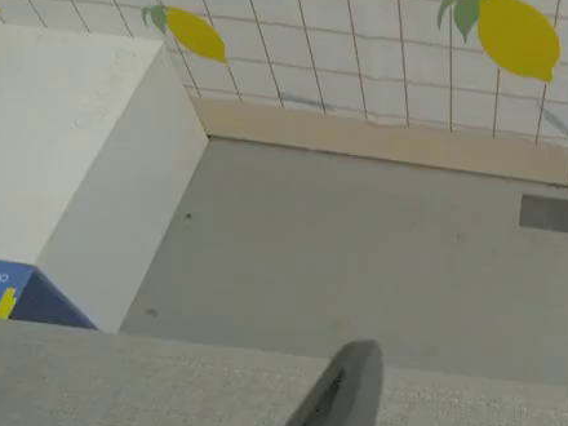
1. distance from camera to the white box at (4,136)? Use a full sentence.
The z-distance from the camera to the white box at (4,136) is 72.8 cm.
2. How far would I have to move to get from the floor at (429,252) to the white box at (4,136) in a straight line? Use a full sentence.
The direct distance between the floor at (429,252) and the white box at (4,136) works out to 43.3 cm.
3. Tell me the distance from the camera to the floor at (429,252). Use a full sentence.
The range from the camera to the floor at (429,252) is 71.5 cm.
